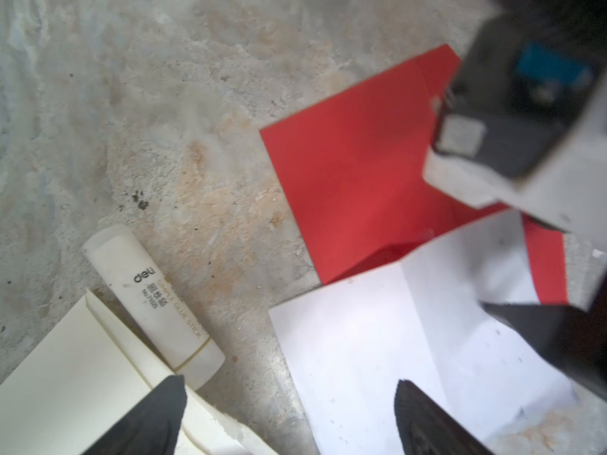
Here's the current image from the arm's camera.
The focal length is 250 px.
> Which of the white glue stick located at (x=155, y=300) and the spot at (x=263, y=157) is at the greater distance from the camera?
The spot at (x=263, y=157).
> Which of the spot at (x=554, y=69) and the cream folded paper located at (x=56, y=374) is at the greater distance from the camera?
The cream folded paper located at (x=56, y=374).
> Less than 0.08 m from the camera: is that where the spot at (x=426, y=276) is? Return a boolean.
False
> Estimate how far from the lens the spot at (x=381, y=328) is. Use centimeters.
Approximately 16.6 cm.
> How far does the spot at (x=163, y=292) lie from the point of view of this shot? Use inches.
Approximately 5.5 in.
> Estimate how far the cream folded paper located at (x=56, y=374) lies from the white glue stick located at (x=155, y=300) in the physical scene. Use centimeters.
Approximately 8.9 cm.
